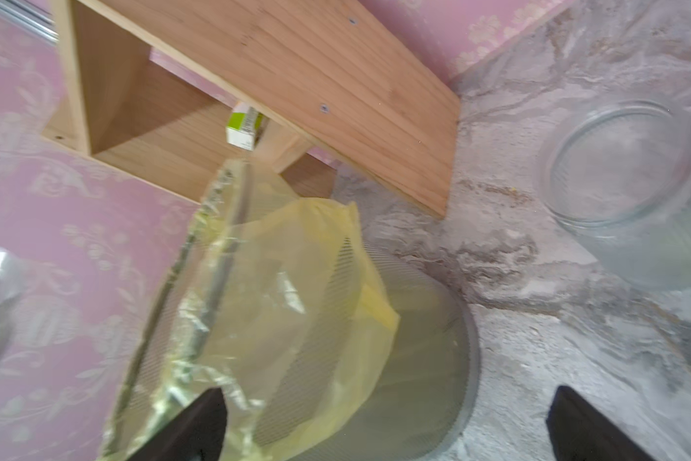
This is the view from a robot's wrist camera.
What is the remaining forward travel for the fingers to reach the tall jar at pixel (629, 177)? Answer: Roughly 103mm.
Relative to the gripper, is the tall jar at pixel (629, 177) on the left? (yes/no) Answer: no
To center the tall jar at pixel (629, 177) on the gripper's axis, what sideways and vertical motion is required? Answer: Right 129mm, up 28mm.
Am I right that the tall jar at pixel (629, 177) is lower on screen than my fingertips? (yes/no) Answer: No.
